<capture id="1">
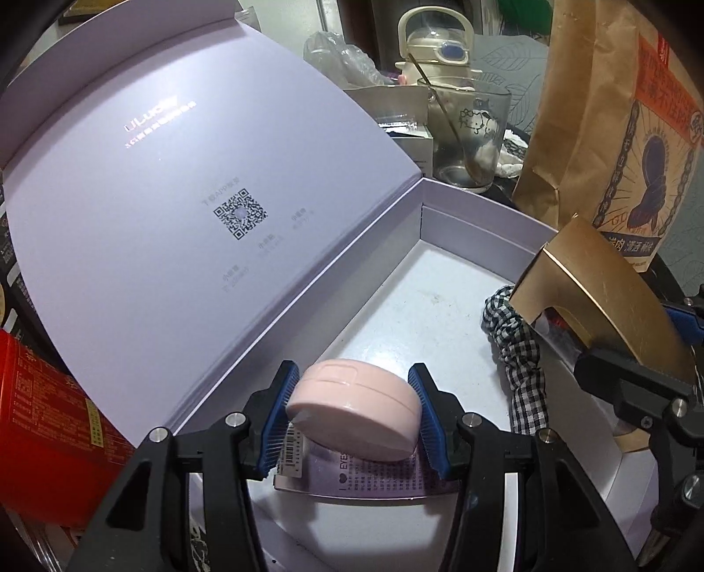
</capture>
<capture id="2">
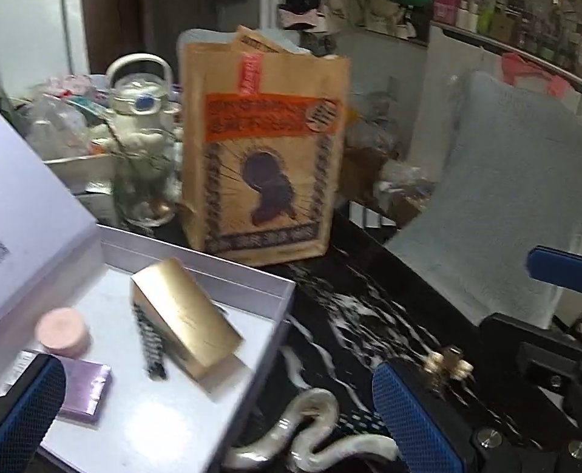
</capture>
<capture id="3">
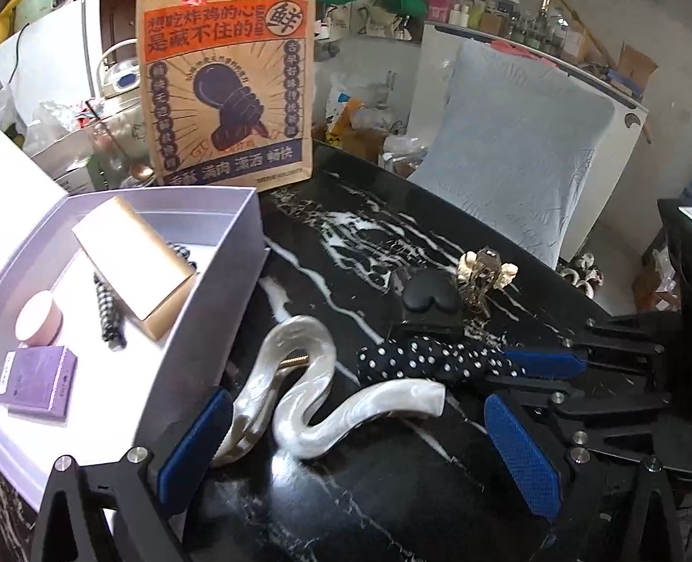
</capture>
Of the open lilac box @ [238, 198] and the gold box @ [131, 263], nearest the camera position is the gold box.
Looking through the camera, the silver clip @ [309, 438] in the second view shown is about 9.3 inches away.
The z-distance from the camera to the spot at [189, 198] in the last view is 7.8 inches.
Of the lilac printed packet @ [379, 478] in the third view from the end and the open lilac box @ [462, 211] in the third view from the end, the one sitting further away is the open lilac box.
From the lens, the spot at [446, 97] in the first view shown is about 6.5 inches away.
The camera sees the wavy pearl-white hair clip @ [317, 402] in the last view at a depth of 4.9 inches.
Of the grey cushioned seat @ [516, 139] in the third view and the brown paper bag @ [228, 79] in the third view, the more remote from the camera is the grey cushioned seat.
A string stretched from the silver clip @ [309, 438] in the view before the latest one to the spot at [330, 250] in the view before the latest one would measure 10.3 inches.
